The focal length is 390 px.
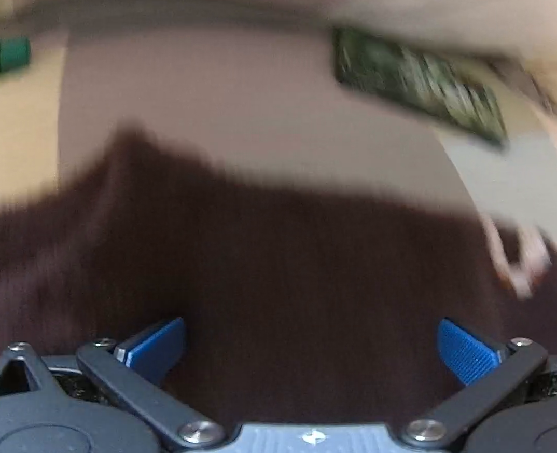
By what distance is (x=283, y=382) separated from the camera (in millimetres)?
131

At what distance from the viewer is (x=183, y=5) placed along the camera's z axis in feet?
0.767

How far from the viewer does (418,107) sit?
251mm

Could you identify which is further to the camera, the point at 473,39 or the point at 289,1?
the point at 473,39

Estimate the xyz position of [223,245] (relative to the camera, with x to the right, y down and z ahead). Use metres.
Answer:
(-0.021, 0.007, 0.146)

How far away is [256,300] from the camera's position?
142 millimetres

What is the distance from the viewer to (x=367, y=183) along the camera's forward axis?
20.8 cm

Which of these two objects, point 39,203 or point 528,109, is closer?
point 39,203

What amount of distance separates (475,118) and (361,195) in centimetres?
16.7

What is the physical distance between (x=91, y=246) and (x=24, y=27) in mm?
187

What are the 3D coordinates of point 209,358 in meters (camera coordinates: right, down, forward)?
(-0.025, 0.046, 0.129)

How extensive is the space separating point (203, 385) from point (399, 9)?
279 millimetres

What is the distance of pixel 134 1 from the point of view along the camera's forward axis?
221 millimetres

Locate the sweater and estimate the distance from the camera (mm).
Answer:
(266, 271), 147 mm

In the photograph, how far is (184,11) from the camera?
236 mm

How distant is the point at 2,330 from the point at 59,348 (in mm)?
26

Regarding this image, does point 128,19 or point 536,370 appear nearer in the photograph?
point 536,370

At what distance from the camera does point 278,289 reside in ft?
0.477
